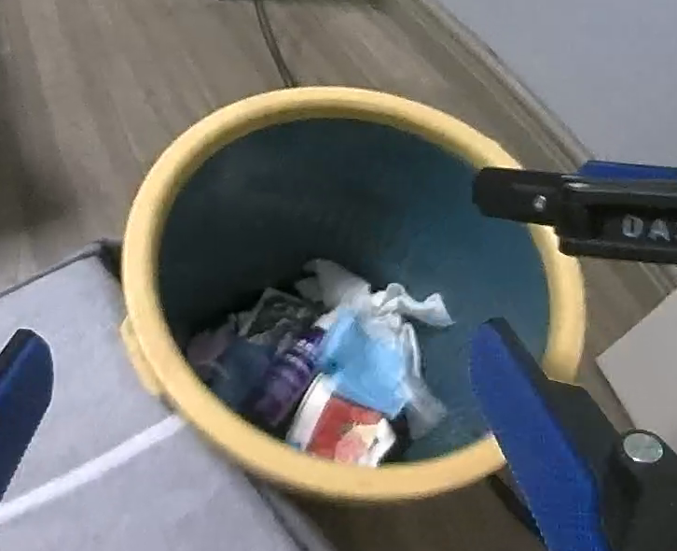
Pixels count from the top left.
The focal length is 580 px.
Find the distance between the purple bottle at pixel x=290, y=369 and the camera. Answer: About 43.2 cm.
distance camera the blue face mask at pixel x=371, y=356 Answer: 44.1 cm from the camera.
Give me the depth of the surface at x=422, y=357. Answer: Its depth is about 49.9 cm.
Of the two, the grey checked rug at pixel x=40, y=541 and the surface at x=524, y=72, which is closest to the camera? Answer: The grey checked rug at pixel x=40, y=541 is in front.
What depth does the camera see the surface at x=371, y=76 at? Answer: The surface at x=371, y=76 sits about 80.6 cm away.
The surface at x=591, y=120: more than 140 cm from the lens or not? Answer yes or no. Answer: No
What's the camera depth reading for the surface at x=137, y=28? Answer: Roughly 77.1 cm.
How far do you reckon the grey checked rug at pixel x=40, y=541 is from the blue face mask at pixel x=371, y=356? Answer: It's about 27.8 cm.
